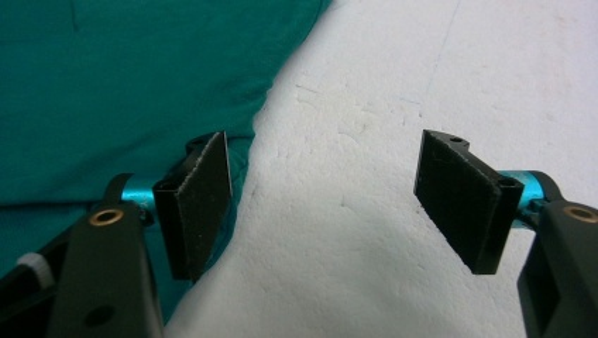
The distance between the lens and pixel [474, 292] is 105mm.
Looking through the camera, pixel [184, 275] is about 77mm away.
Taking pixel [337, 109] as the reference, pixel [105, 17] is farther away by 59mm.
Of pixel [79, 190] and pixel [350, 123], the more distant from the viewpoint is pixel [350, 123].
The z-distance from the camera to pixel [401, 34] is 193mm.
